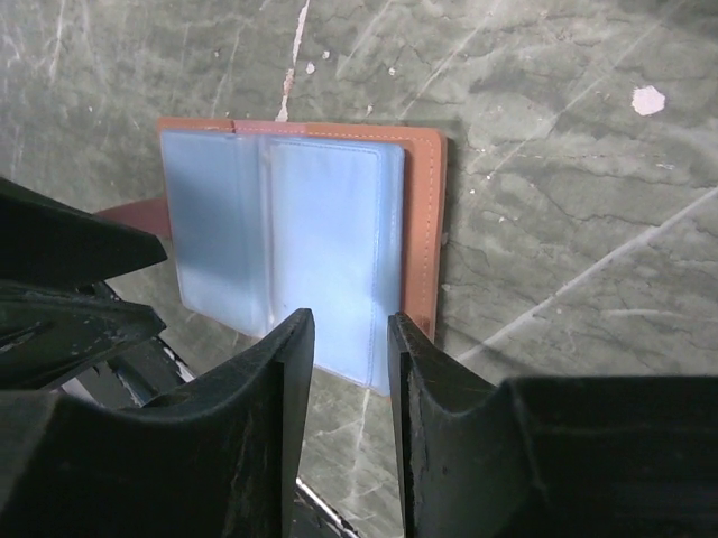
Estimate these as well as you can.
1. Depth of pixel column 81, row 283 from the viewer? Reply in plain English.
Depth: 21.0cm.
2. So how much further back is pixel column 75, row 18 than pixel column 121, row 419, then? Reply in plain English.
Roughly 20.4cm.
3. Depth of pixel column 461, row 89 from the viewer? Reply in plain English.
Pixel column 461, row 89 sits about 13.5cm away.
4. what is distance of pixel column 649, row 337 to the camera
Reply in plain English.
Depth: 12.3cm.
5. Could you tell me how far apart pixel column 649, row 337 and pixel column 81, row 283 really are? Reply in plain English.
roughly 23.4cm
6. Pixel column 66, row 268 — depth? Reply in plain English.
About 20.2cm from the camera.
